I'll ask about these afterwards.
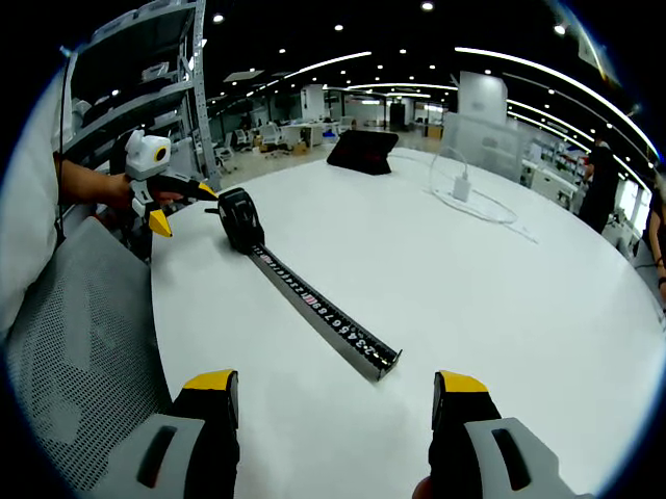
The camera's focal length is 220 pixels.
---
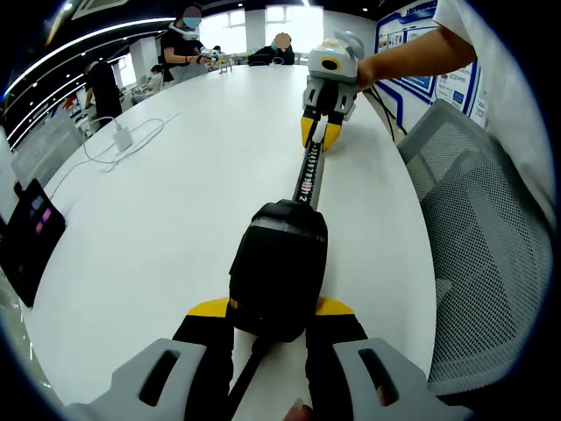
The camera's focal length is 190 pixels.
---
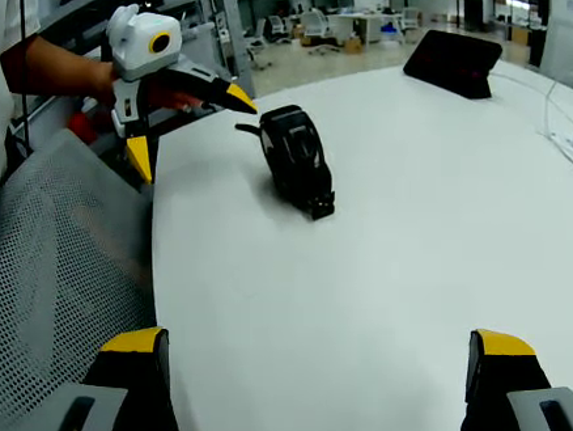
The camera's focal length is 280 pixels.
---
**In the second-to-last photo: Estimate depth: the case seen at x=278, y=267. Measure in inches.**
2.9 inches from the camera.

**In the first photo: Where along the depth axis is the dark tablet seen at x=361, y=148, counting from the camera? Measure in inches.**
Its depth is about 23.8 inches.

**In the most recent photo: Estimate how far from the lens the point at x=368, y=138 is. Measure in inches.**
Somewhere near 13.3 inches.

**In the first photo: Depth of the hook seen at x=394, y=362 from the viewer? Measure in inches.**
6.2 inches, roughly.

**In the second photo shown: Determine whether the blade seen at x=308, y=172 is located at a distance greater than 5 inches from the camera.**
yep

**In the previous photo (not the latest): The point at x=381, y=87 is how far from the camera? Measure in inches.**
It's about 97.4 inches away.

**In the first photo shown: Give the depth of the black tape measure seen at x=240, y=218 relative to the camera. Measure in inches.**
Estimated at 10.8 inches.

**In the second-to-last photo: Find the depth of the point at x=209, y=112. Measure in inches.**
Looks like 16.7 inches.

